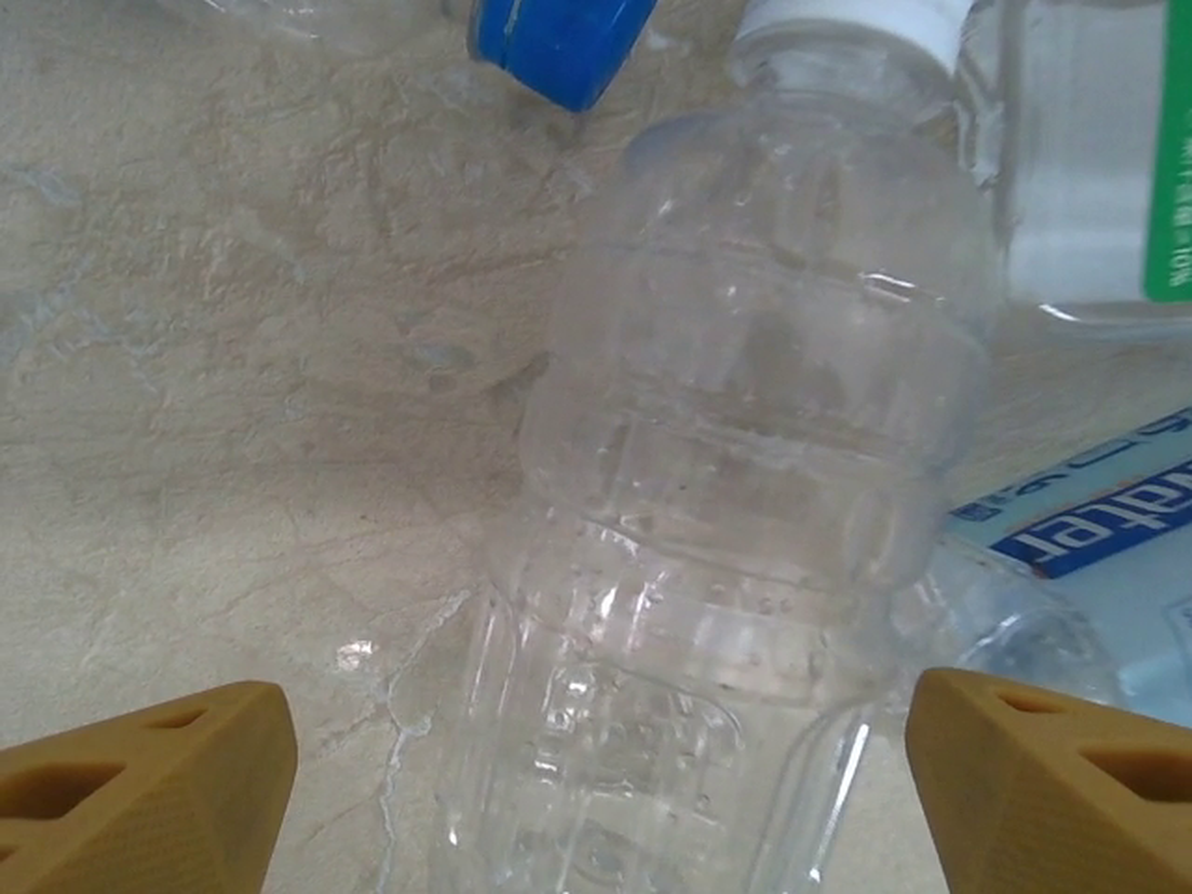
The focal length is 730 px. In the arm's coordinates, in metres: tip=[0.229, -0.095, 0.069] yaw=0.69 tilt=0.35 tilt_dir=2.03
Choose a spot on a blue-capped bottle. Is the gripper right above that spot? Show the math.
Blue-capped bottle: pixel (559, 38)
Going straight down, the gripper lands at: (573, 590)
Error right in the image: about -0.004 m
Error up in the image: about 0.089 m
Image right, in the arm's axes = (cos(yaw), sin(yaw)) = (cos(0.69), sin(0.69)) = (0.771, 0.637)
Image up, in the arm's axes = (-sin(yaw), cos(yaw)) = (-0.637, 0.771)
Move = error right * image right + error up * image up = -0.004 * (0.771, 0.637) + 0.089 * (-0.637, 0.771) = (-0.060, 0.066) m
Target = tip + move = (0.229, -0.095) + (-0.060, 0.066) = (0.169, -0.029) m
Distance to move = sqrt((-0.060)^2 + 0.066^2) = 0.089 m
Lined up (within 0.02 m)? 0.089 >= 0.02, so no
